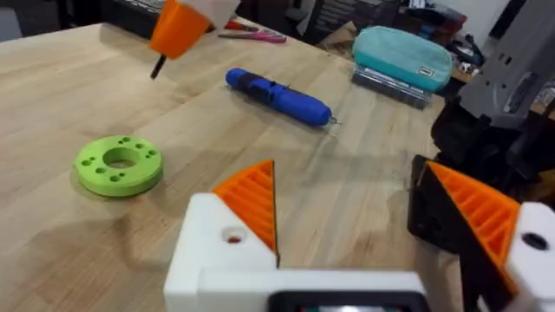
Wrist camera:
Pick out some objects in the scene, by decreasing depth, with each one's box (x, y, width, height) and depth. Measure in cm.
pink scissors: [219, 31, 68, 12]; 85.2 cm
teal pencil case: [353, 26, 100, 66]; 75.0 cm
blue electric screwdriver: [225, 68, 113, 59]; 53.7 cm
green plastic disc: [75, 136, 88, 61]; 37.1 cm

